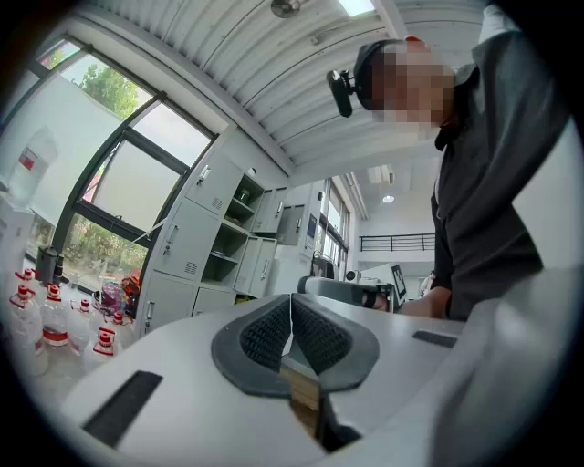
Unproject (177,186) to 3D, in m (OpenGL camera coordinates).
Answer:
(-1.202, 0.464, -1.184)

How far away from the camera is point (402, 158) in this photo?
133.7 centimetres

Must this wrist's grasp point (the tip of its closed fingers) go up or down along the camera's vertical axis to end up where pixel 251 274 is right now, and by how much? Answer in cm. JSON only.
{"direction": "down", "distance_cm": 26.8}

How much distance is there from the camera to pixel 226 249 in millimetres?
1241

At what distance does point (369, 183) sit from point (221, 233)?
5748 mm

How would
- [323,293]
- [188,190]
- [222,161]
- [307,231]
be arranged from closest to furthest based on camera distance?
1. [323,293]
2. [188,190]
3. [222,161]
4. [307,231]

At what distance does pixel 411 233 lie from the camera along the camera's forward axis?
5141mm

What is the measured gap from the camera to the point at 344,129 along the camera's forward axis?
59.56 inches

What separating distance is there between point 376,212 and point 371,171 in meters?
2.734

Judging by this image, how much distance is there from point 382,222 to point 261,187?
6.851 m

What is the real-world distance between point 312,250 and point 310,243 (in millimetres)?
163

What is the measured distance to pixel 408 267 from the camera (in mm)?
5016

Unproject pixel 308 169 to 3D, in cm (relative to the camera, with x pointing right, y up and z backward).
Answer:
(29.4, 98.3, -209.9)

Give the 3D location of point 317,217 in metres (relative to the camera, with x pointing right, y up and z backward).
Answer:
(0.588, 0.279, -3.011)

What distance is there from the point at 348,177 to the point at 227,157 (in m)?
4.998

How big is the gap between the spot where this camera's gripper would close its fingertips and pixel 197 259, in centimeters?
89.4

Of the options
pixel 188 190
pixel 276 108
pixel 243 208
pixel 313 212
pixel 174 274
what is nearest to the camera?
pixel 174 274

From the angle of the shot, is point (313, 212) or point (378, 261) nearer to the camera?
point (313, 212)

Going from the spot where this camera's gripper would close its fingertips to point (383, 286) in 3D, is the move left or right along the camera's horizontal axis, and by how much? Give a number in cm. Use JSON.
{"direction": "right", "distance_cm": 13.1}

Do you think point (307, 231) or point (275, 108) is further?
point (307, 231)

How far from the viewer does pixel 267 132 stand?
177.5 centimetres

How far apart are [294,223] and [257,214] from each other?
0.353m

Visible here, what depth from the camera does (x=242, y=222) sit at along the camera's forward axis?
1.261 m

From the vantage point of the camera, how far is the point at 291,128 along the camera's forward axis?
1.657 m

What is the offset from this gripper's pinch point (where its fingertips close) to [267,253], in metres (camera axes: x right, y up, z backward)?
(-0.173, -0.114, -0.871)

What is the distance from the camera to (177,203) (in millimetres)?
680

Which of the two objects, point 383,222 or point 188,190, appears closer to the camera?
point 188,190
